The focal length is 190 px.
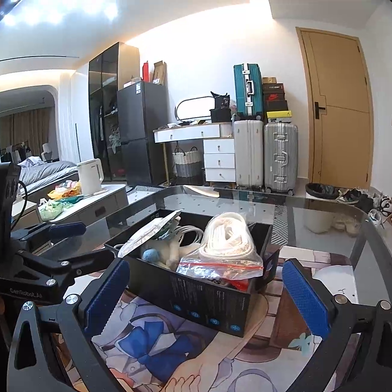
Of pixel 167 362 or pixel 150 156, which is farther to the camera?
pixel 150 156

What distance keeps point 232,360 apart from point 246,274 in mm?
90

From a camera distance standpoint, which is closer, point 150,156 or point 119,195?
point 119,195

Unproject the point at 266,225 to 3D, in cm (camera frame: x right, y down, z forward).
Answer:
(8.7, 3.6, 21.5)

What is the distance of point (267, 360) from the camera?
0.361 feet

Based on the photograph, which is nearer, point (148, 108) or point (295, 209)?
point (295, 209)

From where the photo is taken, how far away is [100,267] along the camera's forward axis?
0.138 metres

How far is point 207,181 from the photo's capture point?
7.011ft

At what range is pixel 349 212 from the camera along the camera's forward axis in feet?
1.265

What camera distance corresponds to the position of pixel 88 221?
90.0cm

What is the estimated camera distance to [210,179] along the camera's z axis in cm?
210.4

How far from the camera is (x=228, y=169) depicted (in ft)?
6.465

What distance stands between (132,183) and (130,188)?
5.08 inches

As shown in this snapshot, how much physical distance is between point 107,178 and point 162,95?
5.276 feet

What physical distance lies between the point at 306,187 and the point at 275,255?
1084 mm

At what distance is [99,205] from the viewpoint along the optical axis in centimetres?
98.0

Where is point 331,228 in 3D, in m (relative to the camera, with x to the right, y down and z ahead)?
(0.319, 0.071, 0.345)
